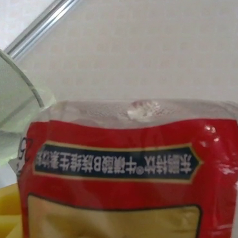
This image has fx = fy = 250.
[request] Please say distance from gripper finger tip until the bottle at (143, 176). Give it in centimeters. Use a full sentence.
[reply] The distance from the fingertips to the bottle at (143, 176) is 4.2 centimeters.
